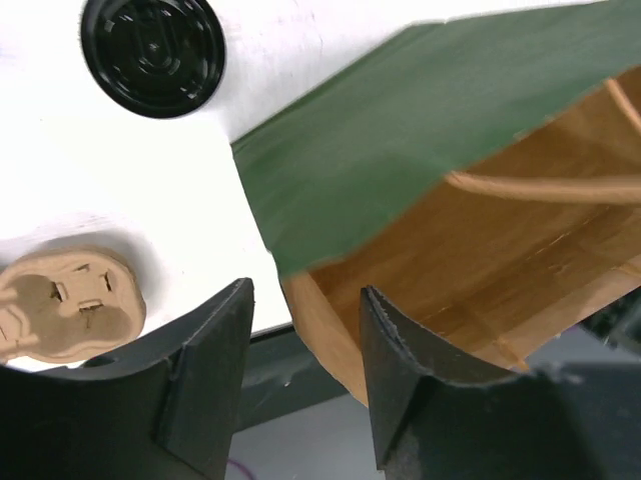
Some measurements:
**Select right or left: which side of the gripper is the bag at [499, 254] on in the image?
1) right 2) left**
1)

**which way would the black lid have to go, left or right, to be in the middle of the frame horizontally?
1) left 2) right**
2)

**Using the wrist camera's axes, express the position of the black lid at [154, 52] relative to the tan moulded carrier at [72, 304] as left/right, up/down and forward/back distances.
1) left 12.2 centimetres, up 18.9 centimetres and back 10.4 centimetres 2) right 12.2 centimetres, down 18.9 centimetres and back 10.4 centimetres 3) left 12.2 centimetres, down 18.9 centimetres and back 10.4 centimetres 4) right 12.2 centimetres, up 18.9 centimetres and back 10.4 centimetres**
4)

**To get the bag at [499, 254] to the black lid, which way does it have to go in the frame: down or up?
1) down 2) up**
2)

